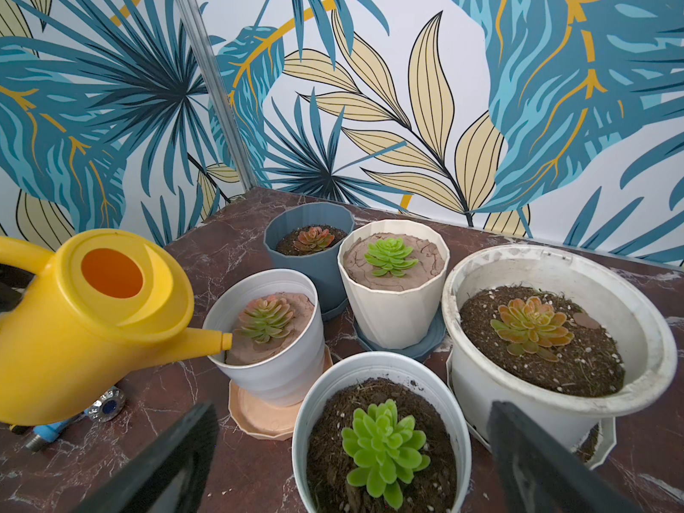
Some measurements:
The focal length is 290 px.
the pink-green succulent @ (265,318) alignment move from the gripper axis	Left: 99 mm and down: 119 mm.
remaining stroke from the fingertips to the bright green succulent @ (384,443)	66 mm.
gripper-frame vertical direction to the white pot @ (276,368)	Down.
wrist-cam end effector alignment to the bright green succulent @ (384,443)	Right: 23 mm and down: 119 mm.
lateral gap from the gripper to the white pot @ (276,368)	Left: 76 mm.
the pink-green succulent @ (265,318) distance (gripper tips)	251 mm.
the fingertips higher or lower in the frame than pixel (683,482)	Higher.
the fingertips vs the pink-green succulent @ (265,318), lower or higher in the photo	Lower.
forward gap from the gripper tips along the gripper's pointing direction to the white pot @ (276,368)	147 mm.
